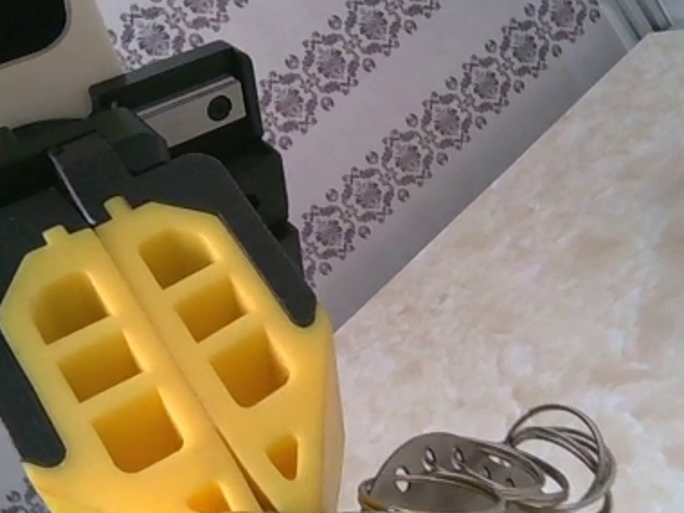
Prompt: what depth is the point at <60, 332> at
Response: 4.4 inches

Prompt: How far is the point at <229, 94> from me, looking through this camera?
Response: 6.2 inches

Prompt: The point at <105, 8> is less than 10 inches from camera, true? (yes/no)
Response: No

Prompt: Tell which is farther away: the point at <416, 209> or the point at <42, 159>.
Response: The point at <416, 209>

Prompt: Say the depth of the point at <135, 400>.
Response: 4.0 inches

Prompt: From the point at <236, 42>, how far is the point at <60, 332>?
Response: 25.4 inches

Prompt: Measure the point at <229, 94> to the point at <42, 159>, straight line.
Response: 1.8 inches

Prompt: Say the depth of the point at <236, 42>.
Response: 28.0 inches

